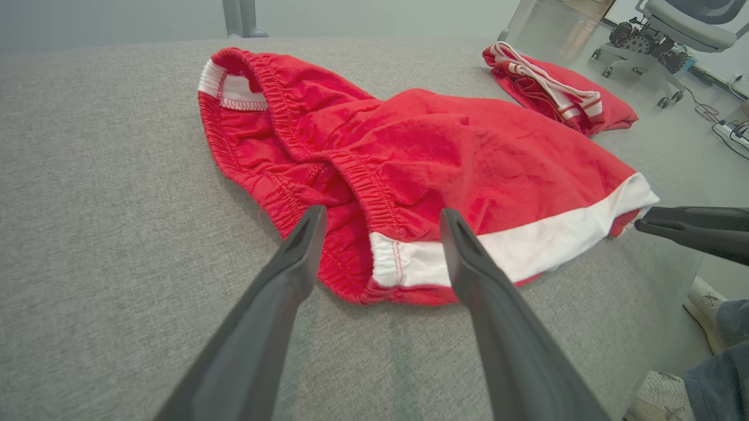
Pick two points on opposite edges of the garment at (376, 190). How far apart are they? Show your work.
Real size ≈ 24.3 cm
Edge pixels: (213, 156), (602, 238)
Apparent size = √((602 − 213)² + (238 − 156)²) = 398 px
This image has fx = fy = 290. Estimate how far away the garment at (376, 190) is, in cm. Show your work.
Depth = focal length × real size / apparent size = 290 × 24.3 / 398 = 17.7 cm
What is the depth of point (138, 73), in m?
0.218
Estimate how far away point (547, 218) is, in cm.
17.1
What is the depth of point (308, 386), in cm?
11.9
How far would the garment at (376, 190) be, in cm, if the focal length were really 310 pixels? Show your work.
Depth = focal length × real size / apparent size = 310 × 24.3 / 398 = 18.9 cm
